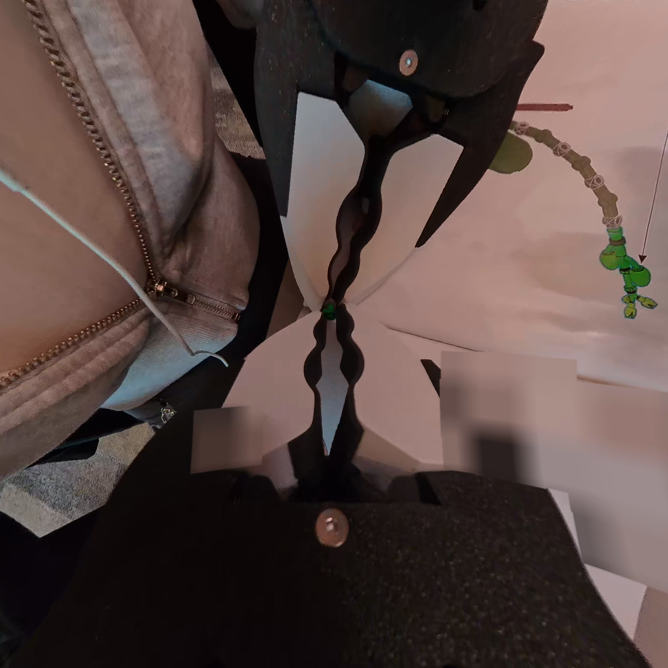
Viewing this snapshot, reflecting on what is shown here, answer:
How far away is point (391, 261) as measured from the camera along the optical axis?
12.8 centimetres

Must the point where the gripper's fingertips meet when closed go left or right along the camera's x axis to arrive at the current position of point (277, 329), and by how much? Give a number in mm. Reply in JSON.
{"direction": "left", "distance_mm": 32}

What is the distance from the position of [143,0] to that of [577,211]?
210mm

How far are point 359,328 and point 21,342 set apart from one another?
0.416ft

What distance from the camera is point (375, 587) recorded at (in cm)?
4.3

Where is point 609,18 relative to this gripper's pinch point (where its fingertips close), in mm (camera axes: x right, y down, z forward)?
(143, -152, 1)

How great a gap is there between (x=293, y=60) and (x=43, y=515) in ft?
5.341

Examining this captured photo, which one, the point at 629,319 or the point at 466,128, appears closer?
the point at 466,128

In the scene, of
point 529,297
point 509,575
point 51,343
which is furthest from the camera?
point 529,297

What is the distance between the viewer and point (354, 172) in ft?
0.345

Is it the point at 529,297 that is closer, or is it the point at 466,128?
the point at 466,128

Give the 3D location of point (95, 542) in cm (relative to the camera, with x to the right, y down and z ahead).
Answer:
(-4.3, 3.8, 5.1)

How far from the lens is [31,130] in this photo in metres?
0.092

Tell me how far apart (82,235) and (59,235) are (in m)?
0.011

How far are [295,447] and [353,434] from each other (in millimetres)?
15

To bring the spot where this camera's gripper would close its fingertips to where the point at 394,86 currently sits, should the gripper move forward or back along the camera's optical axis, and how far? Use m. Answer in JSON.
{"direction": "back", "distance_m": 0.048}

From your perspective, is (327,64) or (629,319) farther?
(629,319)

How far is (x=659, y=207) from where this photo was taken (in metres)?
0.128

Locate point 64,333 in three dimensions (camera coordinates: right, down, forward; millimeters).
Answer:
(-111, 0, 115)

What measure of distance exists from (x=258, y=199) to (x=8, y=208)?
199 mm

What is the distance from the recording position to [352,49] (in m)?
0.082

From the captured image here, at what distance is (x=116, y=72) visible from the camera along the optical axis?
0.102m

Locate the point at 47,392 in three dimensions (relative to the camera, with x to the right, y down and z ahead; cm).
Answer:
(-11.4, 2.3, 11.1)

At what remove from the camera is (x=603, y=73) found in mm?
141

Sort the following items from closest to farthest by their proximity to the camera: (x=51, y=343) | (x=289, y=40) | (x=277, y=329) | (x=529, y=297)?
(x=289, y=40) < (x=51, y=343) < (x=529, y=297) < (x=277, y=329)

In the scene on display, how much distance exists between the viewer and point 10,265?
99 mm

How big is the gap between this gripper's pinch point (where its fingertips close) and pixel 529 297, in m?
0.096
